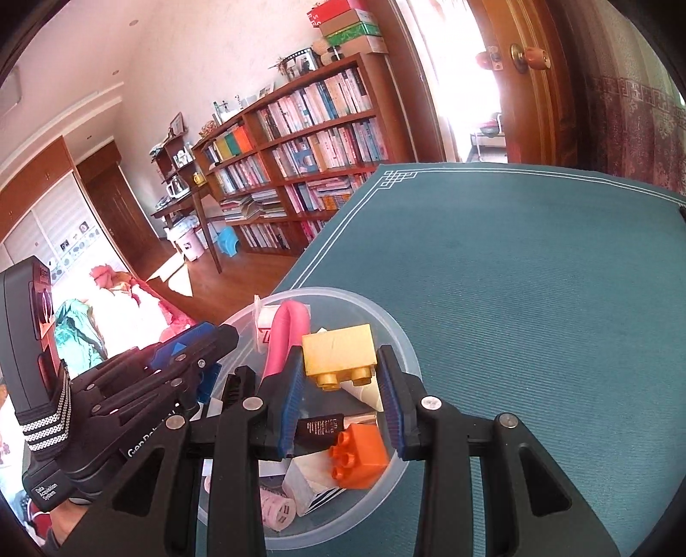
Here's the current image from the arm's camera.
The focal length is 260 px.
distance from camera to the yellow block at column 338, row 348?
11.1 cm.
